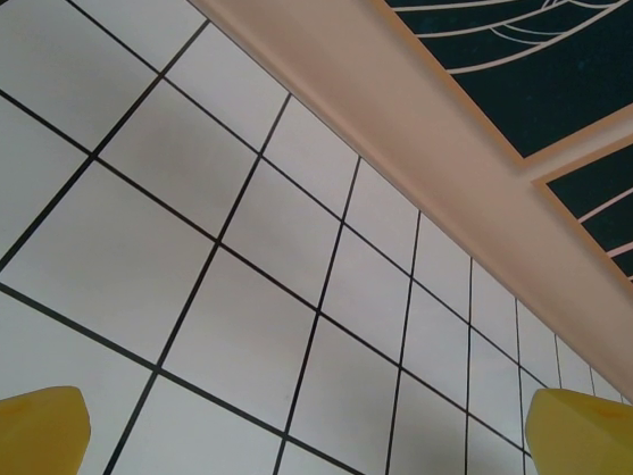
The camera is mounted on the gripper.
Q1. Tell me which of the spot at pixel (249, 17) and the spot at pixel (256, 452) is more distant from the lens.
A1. the spot at pixel (249, 17)

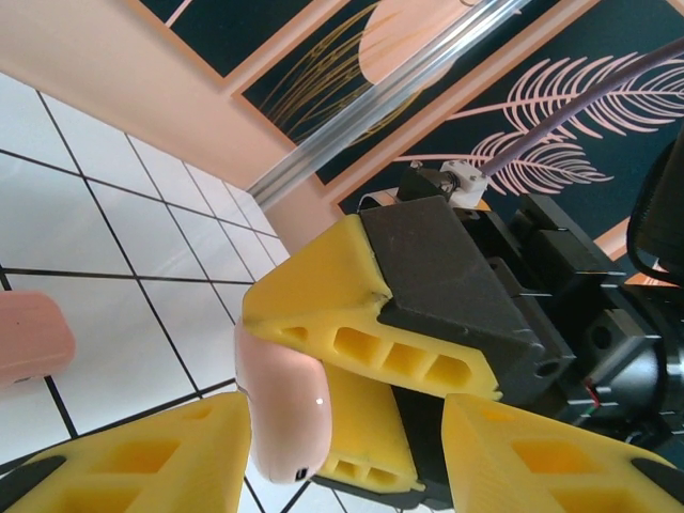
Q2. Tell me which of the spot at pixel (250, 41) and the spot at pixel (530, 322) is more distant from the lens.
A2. the spot at pixel (250, 41)

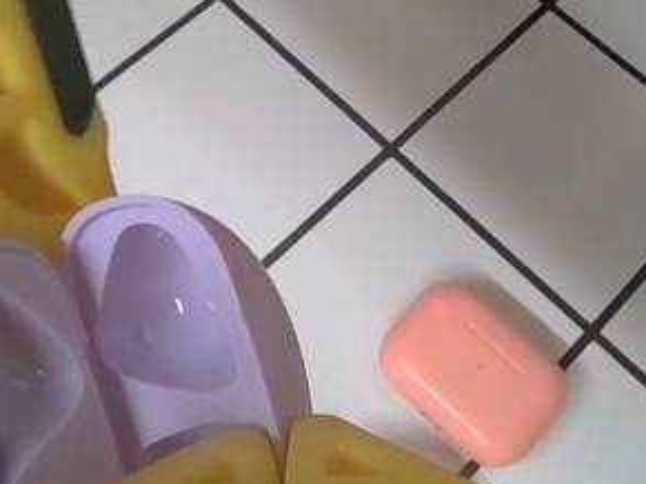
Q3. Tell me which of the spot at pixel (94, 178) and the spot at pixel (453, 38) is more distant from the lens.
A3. the spot at pixel (453, 38)

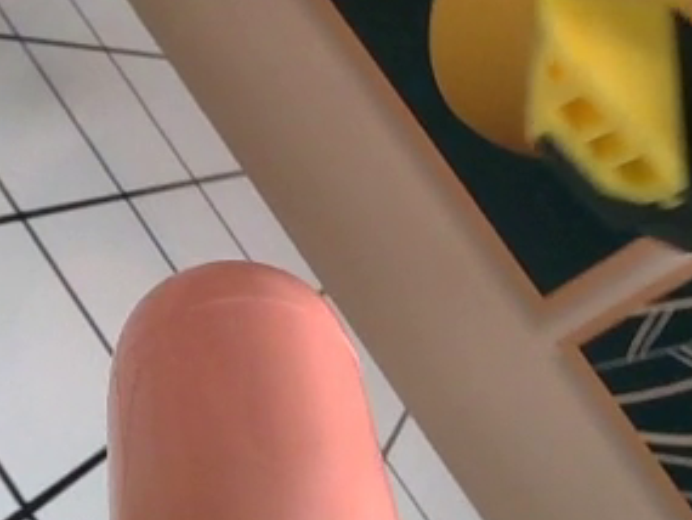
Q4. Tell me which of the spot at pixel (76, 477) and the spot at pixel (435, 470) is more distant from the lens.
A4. the spot at pixel (435, 470)

